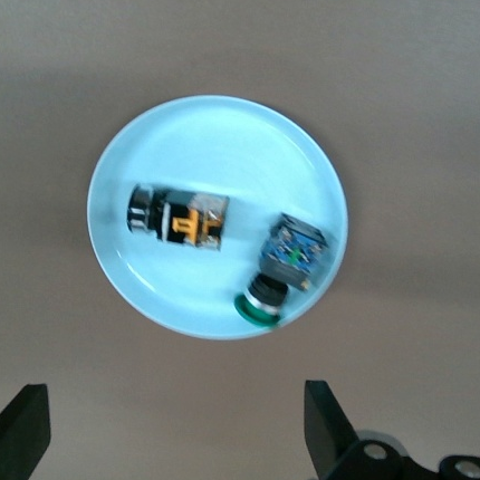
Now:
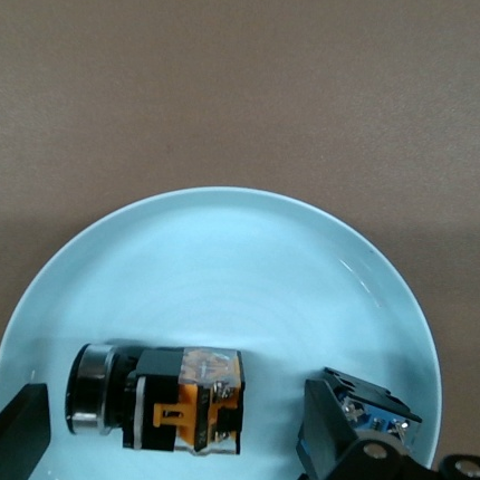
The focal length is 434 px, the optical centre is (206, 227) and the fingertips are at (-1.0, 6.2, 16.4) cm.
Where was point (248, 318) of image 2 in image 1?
[236, 177]
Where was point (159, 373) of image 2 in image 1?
[177, 202]
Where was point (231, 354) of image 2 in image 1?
[223, 198]
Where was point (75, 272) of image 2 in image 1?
[132, 142]
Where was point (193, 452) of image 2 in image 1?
[194, 246]
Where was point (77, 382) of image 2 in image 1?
[133, 204]
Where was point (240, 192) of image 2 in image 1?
[235, 101]
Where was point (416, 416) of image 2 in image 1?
[326, 244]
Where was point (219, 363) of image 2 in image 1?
[214, 202]
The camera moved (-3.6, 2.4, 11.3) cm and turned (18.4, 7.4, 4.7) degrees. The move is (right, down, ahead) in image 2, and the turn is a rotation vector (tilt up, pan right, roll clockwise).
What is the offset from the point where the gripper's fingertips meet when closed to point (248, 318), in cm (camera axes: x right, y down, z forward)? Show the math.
Same point in image 1: (236, 177)
Lens distortion: small
Without the rotation = (236, 177) rotated by (-18.4, -7.4, -4.7) degrees = (181, 318)
Disparity in x = 181 - 248 = -67 px
Pixels from centre = 181 - 206 = -25 px
Depth = (focal length × move right - pixels from centre × move ahead) / disparity = (434 × (-3.6) - (-25) × 11.3) / (-67) = (-1562.4 - (-282.5)) / (-67) = -1279.9 / (-67) = 19.1 cm
Right of the camera = (x - centre x) × depth / focal length = (248 - 206) × 19.1 / 434 = 1.8 cm
Down from the camera = (y - centre y) × depth / focal length = (318 - 227) × 19.1 / 434 = 4.0 cm
From the fingertips = (right, down, depth) - fingertips = (1.8, 4.0, 19.1) - (-1.0, 6.2, 16.4) = (2.8, -2.2, 2.7) cm
Between the fingers? no
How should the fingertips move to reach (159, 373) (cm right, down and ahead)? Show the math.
Same point in image 1: (177, 202)
Lens distortion: small
Without the rotation = (177, 202) rotated by (-18.4, -7.4, -4.7) degrees = (121, 350)
Disparity in x = 121 - 159 = -38 px
Pixels from centre = 121 - 206 = -85 px
Depth = (focal length × move right - pixels from centre × move ahead) / disparity = (434 × (-3.6) - (-85) × 11.3) / (-38) = (-1562.4 - (-960.5)) / (-38) = -601.9 / (-38) = 15.8 cm
Right of the camera = (x - centre x) × depth / focal length = (159 - 206) × 15.8 / 434 = -1.7 cm
Down from the camera = (y - centre y) × depth / focal length = (373 - 227) × 15.8 / 434 = 5.3 cm
From the fingertips = (right, down, depth) - fingertips = (-1.7, 5.3, 15.8) - (-1.0, 6.2, 16.4) = (-0.7, -0.9, -0.6) cm
Between the fingers? yes
